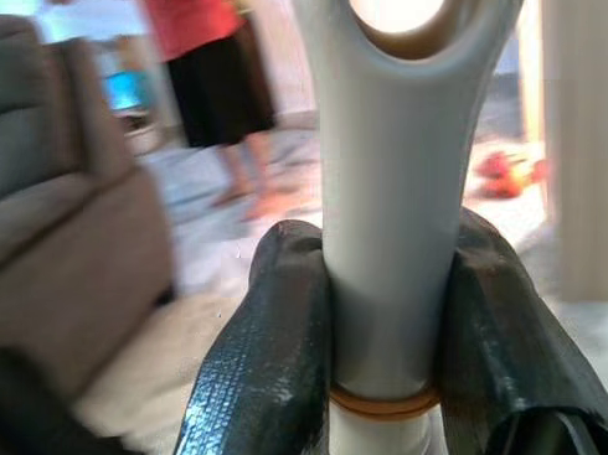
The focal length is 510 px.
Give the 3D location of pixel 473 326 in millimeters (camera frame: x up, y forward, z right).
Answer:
(-14, 69, 24)

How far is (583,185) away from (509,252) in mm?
1091

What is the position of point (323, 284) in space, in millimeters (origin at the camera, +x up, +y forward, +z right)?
(-8, 76, 3)

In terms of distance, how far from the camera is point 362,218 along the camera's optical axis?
0.229ft

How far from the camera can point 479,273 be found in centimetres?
7.4

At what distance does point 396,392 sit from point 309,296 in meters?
0.029

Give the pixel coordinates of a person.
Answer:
(199,57)

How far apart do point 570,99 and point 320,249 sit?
103.5cm

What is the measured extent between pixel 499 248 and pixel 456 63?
1.43 inches

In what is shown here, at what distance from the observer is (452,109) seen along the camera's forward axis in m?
0.062

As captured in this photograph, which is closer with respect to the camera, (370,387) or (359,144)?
(359,144)

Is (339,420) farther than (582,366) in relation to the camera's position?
Yes

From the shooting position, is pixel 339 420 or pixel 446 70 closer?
pixel 446 70

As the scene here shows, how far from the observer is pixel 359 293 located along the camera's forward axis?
0.250 feet

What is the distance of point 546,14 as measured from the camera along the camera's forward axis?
0.957 metres

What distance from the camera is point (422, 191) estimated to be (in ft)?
0.219

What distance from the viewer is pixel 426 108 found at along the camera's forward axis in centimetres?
6.1

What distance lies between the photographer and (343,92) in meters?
0.062
